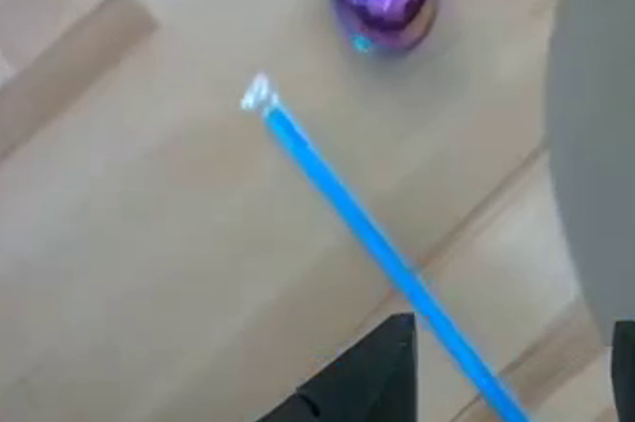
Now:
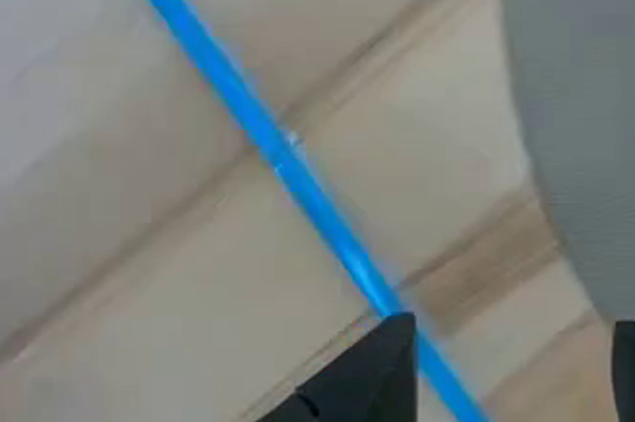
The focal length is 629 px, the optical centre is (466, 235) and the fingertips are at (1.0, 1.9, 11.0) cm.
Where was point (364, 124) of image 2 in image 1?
[470, 268]
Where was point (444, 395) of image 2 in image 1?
out of view
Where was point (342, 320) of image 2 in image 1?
[462, 400]
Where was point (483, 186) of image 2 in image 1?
[549, 305]
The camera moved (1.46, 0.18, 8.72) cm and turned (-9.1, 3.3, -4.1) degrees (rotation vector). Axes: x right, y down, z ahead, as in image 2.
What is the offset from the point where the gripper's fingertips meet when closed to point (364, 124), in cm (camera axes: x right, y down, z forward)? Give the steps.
Same point in image 1: (470, 268)
Lens distortion: small
With the camera's turn undone = (470, 268) rotated by (9.1, -3.3, 4.1) degrees = (435, 167)
Parallax in x = 435 − 364 = 71 px
Pixels from centre = 435 − 466 = -31 px
Depth = (focal length × move right − pixels from centre × move ahead) ÷ parallax = (629 × 1.46 − (-31) × 8.72) ÷ 71 = (918.34 − (-270.32)) ÷ 71 = 1188.66 ÷ 71 = 16.7 cm
Right of the camera = (x − centre x) × depth ÷ focal length = (364 − 466) × 16.7 ÷ 629 = -2.7 cm
Down from the camera = (y − centre y) × depth ÷ focal length = (124 − 235) × 16.7 ÷ 629 = -2.9 cm
Offset = (right, down, depth) − fingertips = (-2.7, -2.9, 16.7) − (1.0, 1.9, 11.0) = (-3.7, -4.8, 5.7) cm
Between the fingers? no
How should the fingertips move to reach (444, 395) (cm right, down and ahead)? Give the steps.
Same point in image 1: out of view, so can't triangulate
Depth ≈ 18.5 cm
Right of the camera = (x − centre x) × depth ÷ focal length = (444 − 466) × 18.5 ÷ 629 = -0.6 cm
Down from the camera = (y − centre y) × depth ÷ focal length = (395 − 235) × 18.5 ÷ 629 = 4.7 cm
Offset = (right, down, depth) − fingertips = (-0.6, 4.7, 18.5) − (1.0, 1.9, 11.0) = (-1.6, 2.8, 7.5) cm
Between the fingers? no
